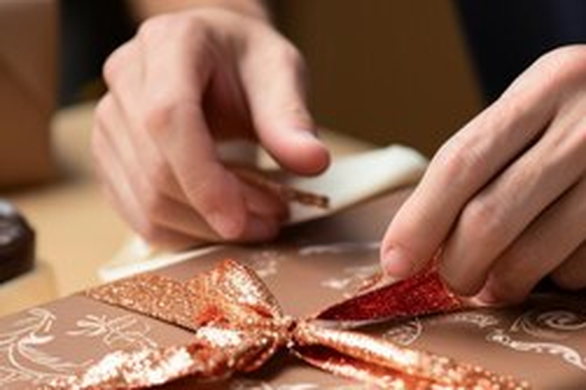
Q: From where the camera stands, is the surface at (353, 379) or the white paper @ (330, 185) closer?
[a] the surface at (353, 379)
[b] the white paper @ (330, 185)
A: [a] the surface at (353, 379)
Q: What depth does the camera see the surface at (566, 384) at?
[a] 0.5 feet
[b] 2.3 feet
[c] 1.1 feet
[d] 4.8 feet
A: [d] 4.8 feet
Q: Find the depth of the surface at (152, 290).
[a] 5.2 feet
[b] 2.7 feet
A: [a] 5.2 feet
